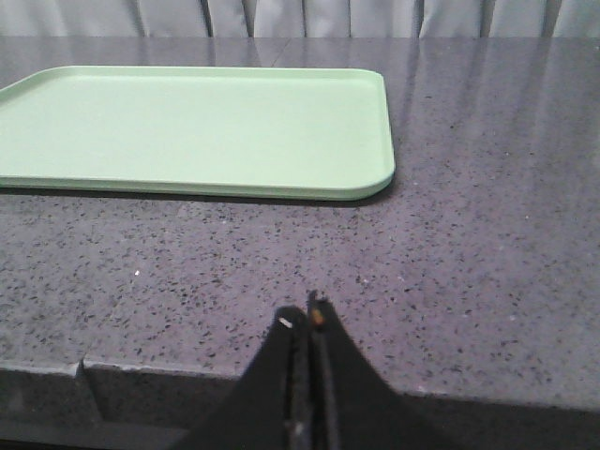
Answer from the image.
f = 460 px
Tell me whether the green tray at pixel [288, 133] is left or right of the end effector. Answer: Left.
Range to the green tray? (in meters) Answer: ~0.381 m.
